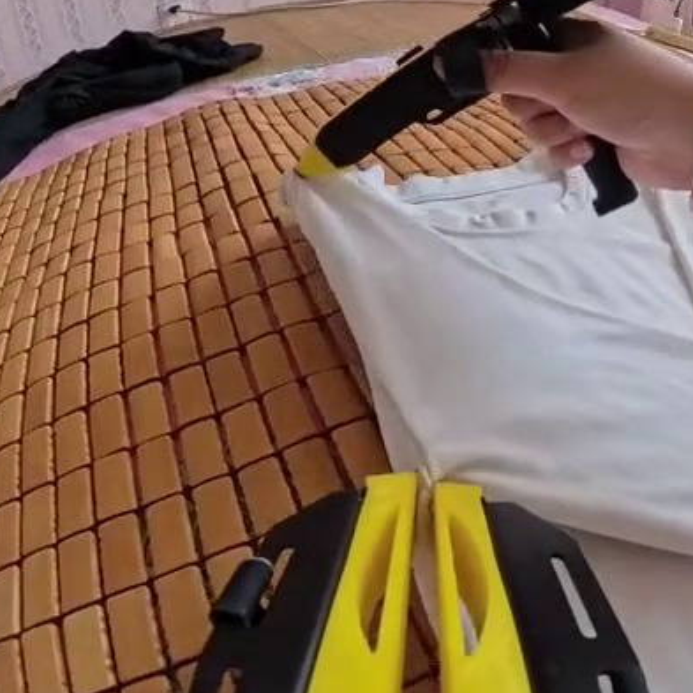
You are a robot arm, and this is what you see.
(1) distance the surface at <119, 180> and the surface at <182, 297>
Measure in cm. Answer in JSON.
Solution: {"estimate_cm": 27.7}
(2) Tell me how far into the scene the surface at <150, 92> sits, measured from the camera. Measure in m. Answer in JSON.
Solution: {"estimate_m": 0.743}
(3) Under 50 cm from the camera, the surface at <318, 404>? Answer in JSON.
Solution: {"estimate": true}
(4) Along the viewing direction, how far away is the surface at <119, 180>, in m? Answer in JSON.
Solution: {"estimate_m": 0.527}
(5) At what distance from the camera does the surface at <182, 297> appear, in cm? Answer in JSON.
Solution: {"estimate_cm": 34.4}
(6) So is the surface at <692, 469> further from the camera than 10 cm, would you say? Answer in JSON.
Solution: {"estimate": true}
